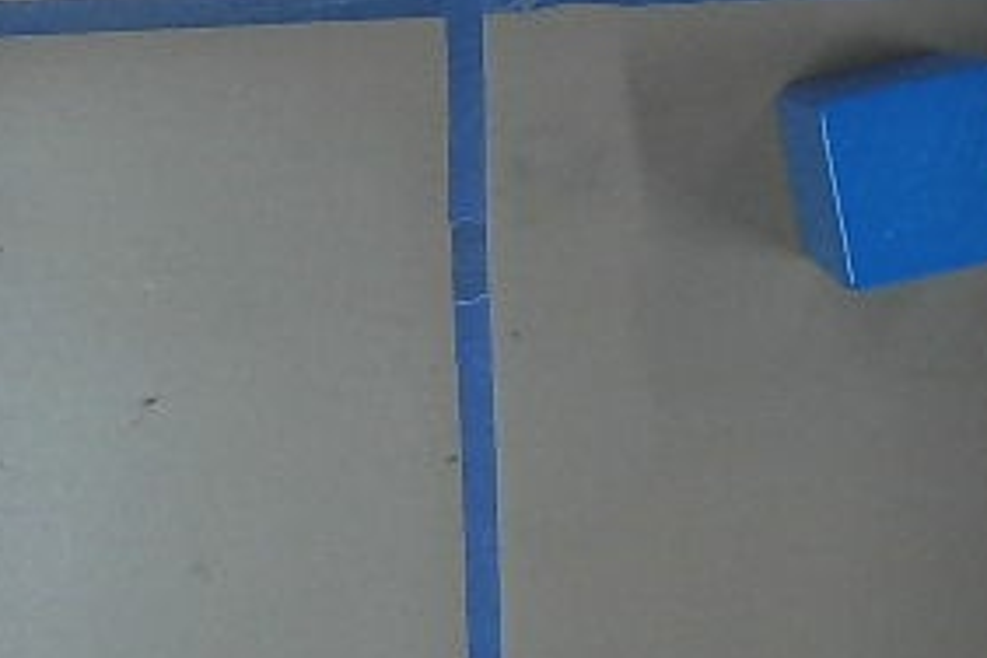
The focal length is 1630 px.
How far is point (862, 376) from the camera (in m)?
0.467
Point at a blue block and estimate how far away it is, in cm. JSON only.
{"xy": [908, 159], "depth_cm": 40.3}
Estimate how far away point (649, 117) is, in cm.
45.1
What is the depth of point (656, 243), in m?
0.458
